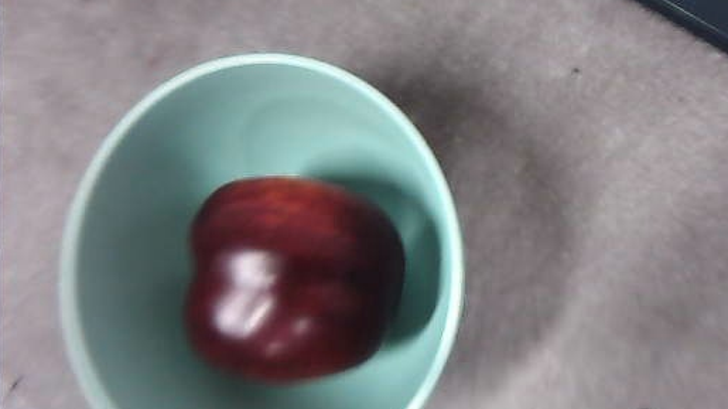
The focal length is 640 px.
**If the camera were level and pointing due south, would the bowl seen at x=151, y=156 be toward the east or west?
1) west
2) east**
2

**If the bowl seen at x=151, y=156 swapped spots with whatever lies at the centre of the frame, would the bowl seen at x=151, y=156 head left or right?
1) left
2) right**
2

